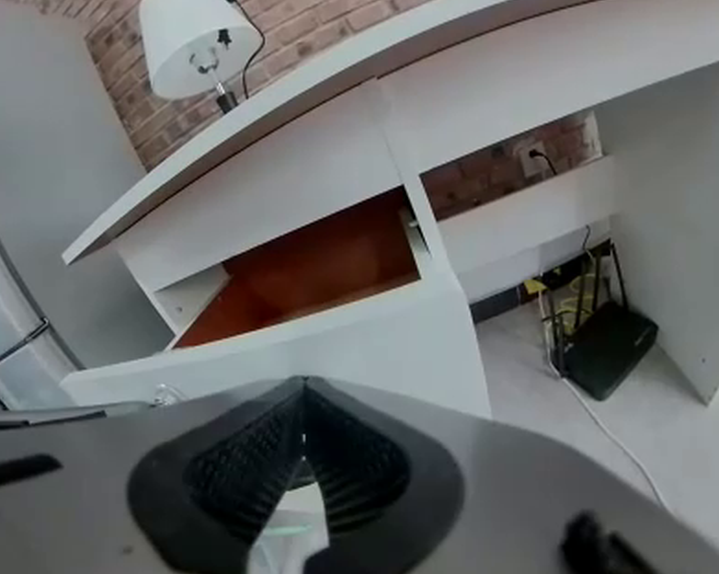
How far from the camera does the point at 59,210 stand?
0.347 metres

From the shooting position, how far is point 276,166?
0.194 m

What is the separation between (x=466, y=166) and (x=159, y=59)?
76.9cm

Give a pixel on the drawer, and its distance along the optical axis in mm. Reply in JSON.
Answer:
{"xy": [320, 267], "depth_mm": 370}

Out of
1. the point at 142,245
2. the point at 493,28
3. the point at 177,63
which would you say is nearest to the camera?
the point at 493,28

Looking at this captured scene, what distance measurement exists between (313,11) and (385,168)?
2.350 ft

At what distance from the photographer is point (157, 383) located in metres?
0.123

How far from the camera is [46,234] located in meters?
0.316

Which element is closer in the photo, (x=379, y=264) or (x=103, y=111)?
(x=379, y=264)

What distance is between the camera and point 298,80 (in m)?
0.113

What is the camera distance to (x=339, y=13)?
1.711ft

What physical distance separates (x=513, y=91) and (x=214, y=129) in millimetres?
210

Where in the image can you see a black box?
[615, 344]

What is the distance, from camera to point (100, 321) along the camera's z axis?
41.0 centimetres

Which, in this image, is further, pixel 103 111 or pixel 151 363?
pixel 103 111

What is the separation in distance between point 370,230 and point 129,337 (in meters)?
0.543

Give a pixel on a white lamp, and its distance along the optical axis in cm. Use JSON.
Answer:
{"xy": [186, 22], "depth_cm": 24.8}

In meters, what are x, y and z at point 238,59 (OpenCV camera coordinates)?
(-0.225, -0.444, 0.398)

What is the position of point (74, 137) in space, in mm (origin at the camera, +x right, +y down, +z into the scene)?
(-672, -336, 384)

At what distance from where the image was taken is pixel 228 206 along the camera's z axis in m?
0.214
